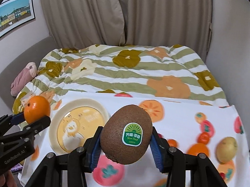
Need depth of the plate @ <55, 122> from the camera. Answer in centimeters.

Looks like 28.6 cm.

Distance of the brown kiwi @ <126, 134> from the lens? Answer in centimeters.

The brown kiwi @ <126, 134> sits about 8.7 cm away.

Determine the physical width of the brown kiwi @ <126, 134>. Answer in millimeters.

My estimate is 46 mm.

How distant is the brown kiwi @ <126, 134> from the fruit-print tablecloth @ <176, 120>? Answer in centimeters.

24.5 cm

